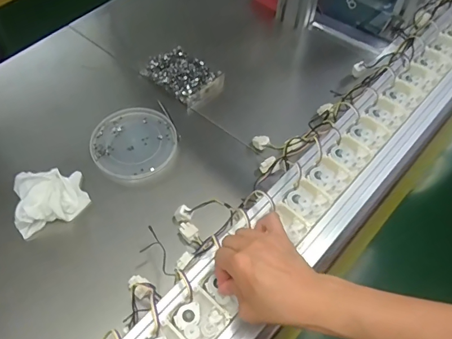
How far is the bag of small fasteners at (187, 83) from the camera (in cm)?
86.4
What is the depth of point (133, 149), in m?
0.76
